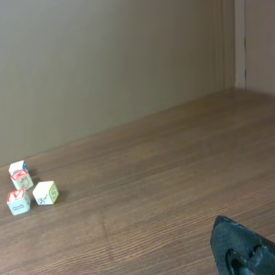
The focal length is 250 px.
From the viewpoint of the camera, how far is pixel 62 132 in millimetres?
612

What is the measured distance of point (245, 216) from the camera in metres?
0.336

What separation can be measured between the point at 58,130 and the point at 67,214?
0.902 feet

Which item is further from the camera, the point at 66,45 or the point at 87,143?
the point at 87,143

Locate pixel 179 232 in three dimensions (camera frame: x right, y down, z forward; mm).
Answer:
(51, 120, 327)

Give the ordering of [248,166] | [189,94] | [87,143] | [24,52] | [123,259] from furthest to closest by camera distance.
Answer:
[189,94] → [87,143] → [24,52] → [248,166] → [123,259]

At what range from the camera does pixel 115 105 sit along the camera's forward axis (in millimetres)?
642

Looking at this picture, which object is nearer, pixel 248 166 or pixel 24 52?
pixel 248 166

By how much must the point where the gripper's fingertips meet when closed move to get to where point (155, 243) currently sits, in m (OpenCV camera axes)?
(0.039, 0.098, 0.222)

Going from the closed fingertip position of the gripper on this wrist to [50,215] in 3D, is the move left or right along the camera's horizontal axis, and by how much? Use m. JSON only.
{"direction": "left", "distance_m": 0.126}

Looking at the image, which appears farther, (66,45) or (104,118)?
(104,118)

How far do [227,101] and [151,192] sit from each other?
1.246 ft

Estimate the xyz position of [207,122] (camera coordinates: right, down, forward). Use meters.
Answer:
(0.151, -0.033, 0.585)

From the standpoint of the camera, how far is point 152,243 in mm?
317

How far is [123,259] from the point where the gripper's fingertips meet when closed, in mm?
237

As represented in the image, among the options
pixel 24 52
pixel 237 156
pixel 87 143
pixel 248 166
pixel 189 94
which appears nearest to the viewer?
pixel 248 166

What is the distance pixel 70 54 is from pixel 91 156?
0.778ft

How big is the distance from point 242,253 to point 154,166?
15.18 inches

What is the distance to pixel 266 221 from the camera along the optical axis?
0.324m

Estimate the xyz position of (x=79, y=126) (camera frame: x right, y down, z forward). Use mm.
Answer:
(-150, -28, 623)

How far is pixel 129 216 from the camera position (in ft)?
1.191

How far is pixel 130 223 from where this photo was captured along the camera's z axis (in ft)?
1.151

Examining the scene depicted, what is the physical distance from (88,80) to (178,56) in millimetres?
239

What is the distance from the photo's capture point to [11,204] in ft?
1.294

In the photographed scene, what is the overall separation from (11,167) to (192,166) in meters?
0.365

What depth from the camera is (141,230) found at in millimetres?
337

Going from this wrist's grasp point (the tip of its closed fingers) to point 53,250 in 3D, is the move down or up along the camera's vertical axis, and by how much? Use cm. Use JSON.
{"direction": "down", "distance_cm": 12.2}
